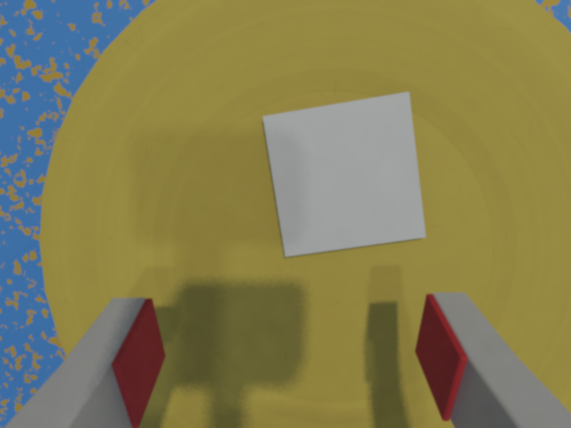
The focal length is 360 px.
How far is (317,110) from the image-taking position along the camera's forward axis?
14.3cm

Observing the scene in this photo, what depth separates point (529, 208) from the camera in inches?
5.55

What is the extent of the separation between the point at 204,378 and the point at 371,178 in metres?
0.115

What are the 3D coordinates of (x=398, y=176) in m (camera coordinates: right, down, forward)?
(0.046, -0.015, 0.144)

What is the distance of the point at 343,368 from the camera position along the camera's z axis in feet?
0.526

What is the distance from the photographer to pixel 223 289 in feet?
0.526

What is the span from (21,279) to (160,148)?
0.095 meters

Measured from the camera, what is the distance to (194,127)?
0.150 meters

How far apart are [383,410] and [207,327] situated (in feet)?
0.285

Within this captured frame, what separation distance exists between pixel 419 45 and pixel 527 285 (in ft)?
0.346

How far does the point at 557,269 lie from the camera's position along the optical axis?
0.462 feet

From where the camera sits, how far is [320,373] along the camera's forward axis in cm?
16.1

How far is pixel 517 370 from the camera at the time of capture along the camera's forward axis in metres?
0.078

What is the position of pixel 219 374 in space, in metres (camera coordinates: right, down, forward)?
(-0.030, 0.073, 0.163)
